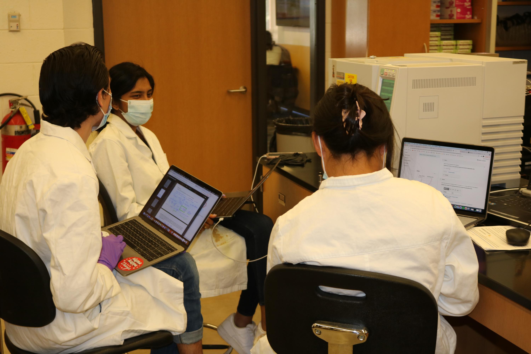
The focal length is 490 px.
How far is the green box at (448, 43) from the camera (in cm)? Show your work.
Edges: (440, 43), (456, 42)
Actual size ≈ 11.7 cm
Apparent size = √((456 - 440)² + (43 - 42)²) = 16 px
Depth = focal length × actual size / apparent size = 490 × 11.7 / 16 = 358.3 cm
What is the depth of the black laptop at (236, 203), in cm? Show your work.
Edges: (218, 218), (278, 157)
Actual size ≈ 34.2 cm
Apparent size = √((278 - 218)² + (218 - 157)²) = 86 px
Depth = focal length × actual size / apparent size = 490 × 34.2 / 86 = 194.9 cm
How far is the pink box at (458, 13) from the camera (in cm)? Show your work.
Edges: (440, 13), (472, 13)
Actual size ≈ 23.2 cm
Apparent size = 472 - 440 = 32 px
Depth = focal length × actual size / apparent size = 490 × 23.2 / 32 = 355.2 cm
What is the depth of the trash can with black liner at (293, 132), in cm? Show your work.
Edges: (272, 137), (311, 136)
Actual size ≈ 24.7 cm
Apparent size = √((311 - 272)² + (137 - 136)²) = 39 px
Depth = focal length × actual size / apparent size = 490 × 24.7 / 39 = 310.3 cm
